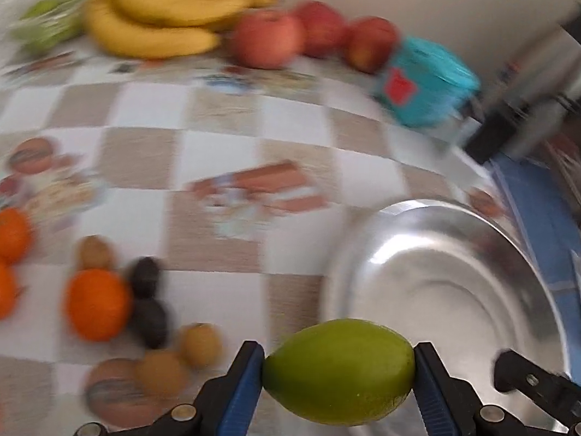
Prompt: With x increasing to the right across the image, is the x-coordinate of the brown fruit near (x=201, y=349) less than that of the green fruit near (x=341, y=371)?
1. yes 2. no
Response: 1

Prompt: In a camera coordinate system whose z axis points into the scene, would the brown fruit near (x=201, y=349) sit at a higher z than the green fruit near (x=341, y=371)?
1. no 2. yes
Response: 2

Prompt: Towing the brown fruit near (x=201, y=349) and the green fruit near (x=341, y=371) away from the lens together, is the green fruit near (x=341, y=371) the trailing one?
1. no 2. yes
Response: 2

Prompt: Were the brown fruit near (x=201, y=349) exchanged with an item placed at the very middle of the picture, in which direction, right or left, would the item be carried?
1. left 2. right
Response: 1

